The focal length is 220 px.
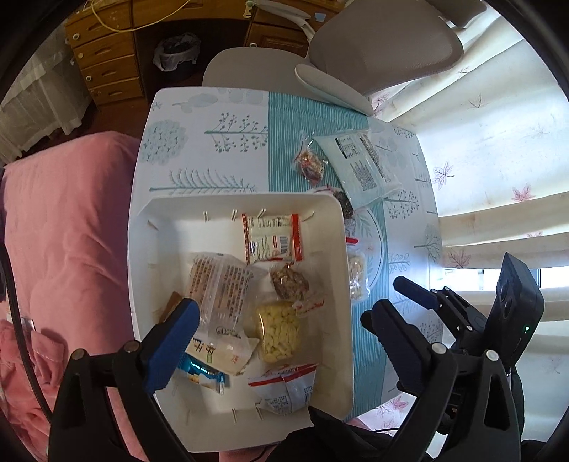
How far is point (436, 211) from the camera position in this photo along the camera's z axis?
1.521 ft

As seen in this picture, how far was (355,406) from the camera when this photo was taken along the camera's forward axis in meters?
0.326

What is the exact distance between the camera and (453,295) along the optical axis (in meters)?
0.188

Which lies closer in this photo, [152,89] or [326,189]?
[326,189]

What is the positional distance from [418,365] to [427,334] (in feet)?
1.598

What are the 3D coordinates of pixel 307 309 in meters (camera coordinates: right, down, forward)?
(0.030, 0.086, 0.265)

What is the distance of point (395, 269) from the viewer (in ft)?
1.276

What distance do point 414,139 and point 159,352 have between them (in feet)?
2.193

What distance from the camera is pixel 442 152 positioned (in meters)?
0.433

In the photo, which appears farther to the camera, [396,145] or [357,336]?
[396,145]

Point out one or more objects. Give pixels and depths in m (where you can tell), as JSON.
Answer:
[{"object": "red-and-white pouch", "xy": [286, 387], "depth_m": 0.233}, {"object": "pink blanket", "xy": [64, 227]}, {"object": "yellow puff pack", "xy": [279, 331], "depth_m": 0.273}, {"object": "grey chair", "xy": [373, 53]}, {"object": "red-edged white packet", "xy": [272, 238], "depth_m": 0.300}, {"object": "dark nut pack", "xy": [290, 283], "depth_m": 0.279}]

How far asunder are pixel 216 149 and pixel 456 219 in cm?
54.0

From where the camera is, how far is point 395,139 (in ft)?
1.468

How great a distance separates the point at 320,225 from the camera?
0.301 m

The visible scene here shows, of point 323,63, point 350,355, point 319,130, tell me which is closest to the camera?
point 350,355

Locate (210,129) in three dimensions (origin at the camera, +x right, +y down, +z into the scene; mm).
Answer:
(-119, -181, 310)

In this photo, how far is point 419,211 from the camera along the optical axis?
438 millimetres

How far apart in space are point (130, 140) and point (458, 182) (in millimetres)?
854
